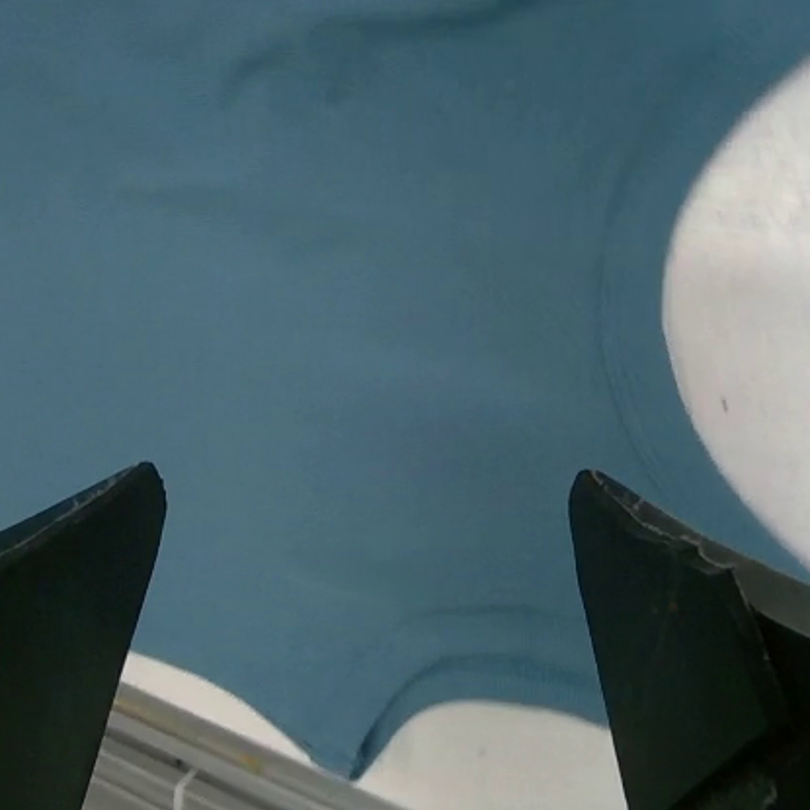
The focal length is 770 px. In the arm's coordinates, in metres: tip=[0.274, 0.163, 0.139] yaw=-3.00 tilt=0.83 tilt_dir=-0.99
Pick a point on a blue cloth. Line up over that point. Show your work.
Blue cloth: at (285, 215)
Spot straight below the gripper: (534, 402)
Offset right in the image: about -0.097 m
Offset up in the image: about 0.065 m
Image right, in the arm's axes = (cos(yaw), sin(yaw)) = (cos(-3.00), sin(-3.00)) = (-0.990, -0.141)
Image up, in the arm's axes = (-sin(yaw), cos(yaw)) = (0.141, -0.990)
Move = offset right * image right + offset up * image up = -0.097 * (-0.990, -0.141) + 0.065 * (0.141, -0.990) = (0.105, -0.051) m
Target = tip + move = (0.274, 0.163) + (0.105, -0.051) = (0.379, 0.112) m
Distance to move = sqrt(0.105^2 + (-0.051)^2) = 0.117 m
Lined up before the move (within 0.02 m)? 0.117 >= 0.02, so no
